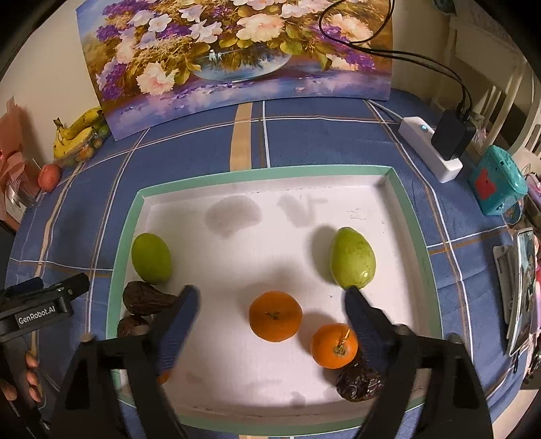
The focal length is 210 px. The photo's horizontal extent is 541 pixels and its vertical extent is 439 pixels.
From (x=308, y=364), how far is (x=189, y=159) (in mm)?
277

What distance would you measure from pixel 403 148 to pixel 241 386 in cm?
35.7

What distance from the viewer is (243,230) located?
204mm

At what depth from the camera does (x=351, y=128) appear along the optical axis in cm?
26.6

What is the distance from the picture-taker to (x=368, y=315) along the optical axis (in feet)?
0.25

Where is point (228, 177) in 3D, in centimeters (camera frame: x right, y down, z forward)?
(-4.3, -5.6, 20.7)

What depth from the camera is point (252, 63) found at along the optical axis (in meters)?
0.27

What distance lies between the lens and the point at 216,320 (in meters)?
0.17

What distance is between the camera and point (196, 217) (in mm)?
216

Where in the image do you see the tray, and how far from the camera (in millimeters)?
(415, 243), 160 millimeters

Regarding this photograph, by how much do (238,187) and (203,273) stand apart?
97 mm

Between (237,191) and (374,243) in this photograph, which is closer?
(374,243)

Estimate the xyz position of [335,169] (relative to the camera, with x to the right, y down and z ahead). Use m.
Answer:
(0.068, -0.064, 0.199)

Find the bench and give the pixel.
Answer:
[298,142]

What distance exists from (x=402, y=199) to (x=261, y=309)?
0.17 metres

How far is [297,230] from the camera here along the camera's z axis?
0.651 feet

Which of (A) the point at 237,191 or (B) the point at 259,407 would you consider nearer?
(B) the point at 259,407

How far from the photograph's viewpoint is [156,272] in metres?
0.16

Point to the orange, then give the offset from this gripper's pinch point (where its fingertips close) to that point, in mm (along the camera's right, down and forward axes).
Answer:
(276,316), offset (3, 21, 4)

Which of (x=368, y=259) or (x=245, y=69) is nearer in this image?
(x=368, y=259)
